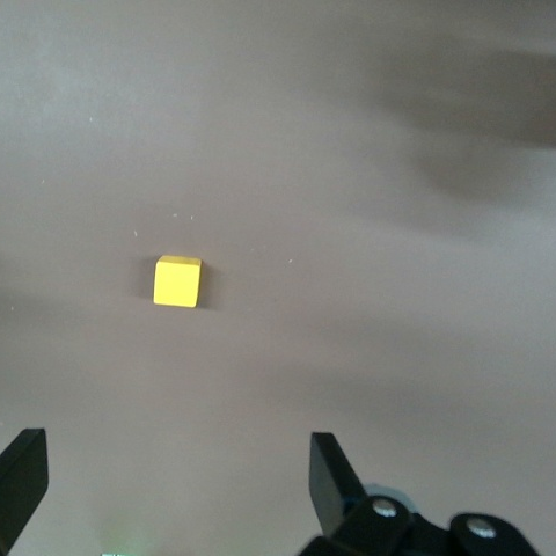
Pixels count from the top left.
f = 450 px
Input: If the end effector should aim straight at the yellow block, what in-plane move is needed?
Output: Move 2.6 centimetres to the left and 2.7 centimetres up.
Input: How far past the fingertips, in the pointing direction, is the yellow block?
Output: Estimated 35.7 centimetres.
